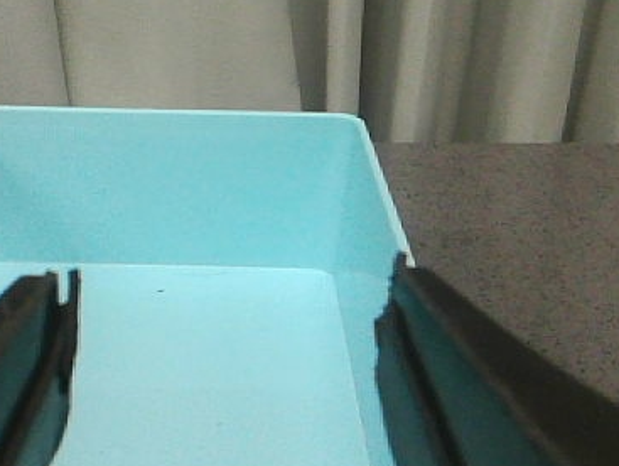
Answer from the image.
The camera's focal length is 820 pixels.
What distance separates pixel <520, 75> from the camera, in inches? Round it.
27 inches
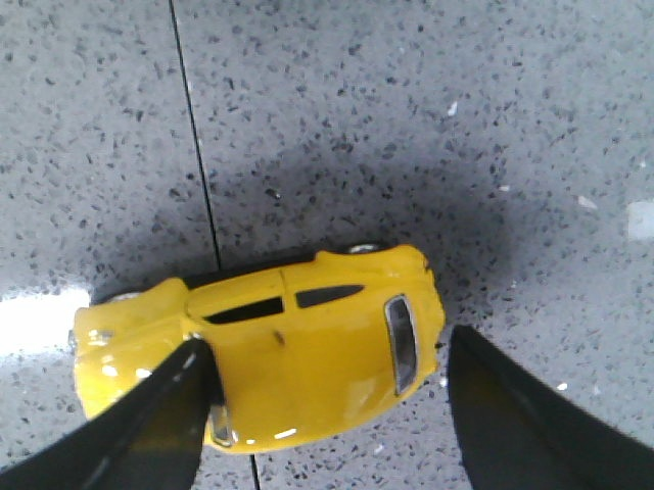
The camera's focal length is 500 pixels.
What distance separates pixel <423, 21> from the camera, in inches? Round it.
6 inches
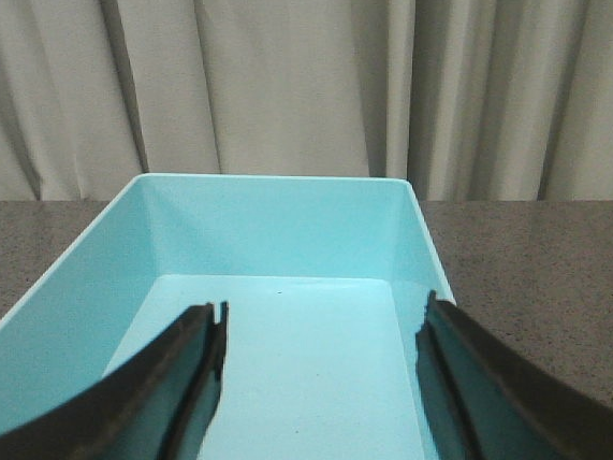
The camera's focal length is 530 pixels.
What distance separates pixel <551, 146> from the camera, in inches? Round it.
26 inches
